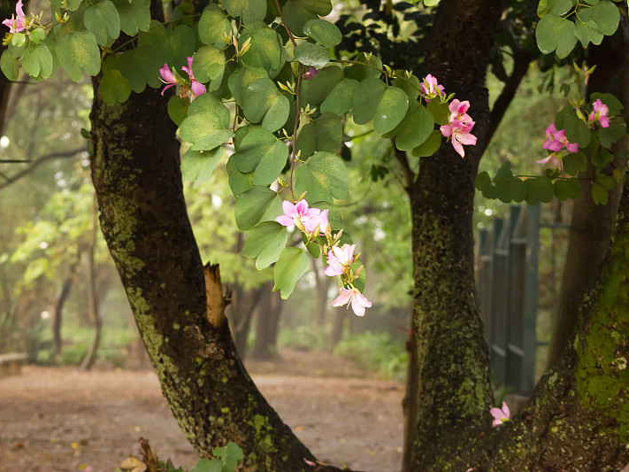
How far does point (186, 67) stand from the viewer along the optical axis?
157 centimetres

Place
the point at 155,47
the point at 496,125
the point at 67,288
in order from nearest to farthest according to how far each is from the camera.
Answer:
the point at 155,47 < the point at 496,125 < the point at 67,288

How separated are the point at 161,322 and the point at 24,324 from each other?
19.2 meters

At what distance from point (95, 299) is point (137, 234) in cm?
1280

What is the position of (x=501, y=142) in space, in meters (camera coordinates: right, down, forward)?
(2.71, -1.36, 9.89)

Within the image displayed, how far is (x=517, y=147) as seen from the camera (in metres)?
10.4

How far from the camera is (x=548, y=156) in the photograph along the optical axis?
2.53m

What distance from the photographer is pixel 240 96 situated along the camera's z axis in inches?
51.1

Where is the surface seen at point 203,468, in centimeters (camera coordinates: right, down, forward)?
(-33, 68, 201)

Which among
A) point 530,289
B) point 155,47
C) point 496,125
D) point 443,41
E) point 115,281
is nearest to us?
point 155,47

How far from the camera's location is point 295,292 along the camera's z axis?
3338 cm

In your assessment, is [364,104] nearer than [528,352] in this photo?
Yes

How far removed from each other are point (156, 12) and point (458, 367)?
65.0 inches

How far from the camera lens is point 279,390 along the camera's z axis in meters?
11.1

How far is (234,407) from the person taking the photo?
2275mm

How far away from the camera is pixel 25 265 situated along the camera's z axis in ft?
66.6

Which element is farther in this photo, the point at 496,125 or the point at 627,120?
the point at 496,125

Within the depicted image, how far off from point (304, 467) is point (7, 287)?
20249mm

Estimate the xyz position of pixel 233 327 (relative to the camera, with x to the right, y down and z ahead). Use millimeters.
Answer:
(-1806, 2022, 15170)

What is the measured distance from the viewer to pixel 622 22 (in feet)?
10.5

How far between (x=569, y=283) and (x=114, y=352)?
14.1 metres

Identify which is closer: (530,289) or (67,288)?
(530,289)

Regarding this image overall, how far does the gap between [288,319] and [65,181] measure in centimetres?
1936
